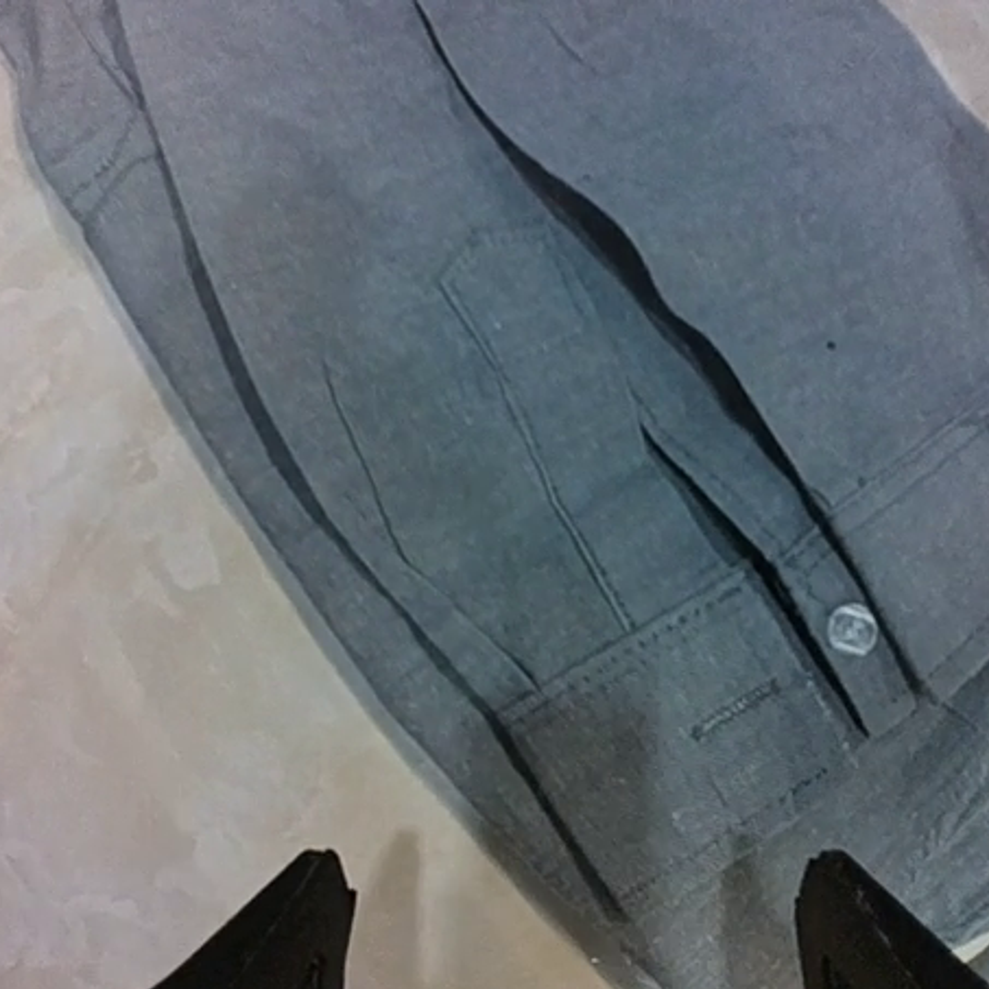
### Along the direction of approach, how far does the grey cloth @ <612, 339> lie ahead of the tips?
I'd say 10.1 cm.

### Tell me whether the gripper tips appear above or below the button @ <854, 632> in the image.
The gripper tips appear below the button @ <854, 632> in the image.

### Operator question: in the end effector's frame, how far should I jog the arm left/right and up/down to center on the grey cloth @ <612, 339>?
It's 0.8 cm right and 5.4 cm up.

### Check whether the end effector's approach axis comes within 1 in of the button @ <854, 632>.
no

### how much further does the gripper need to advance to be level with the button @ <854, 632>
Still 6.8 cm.

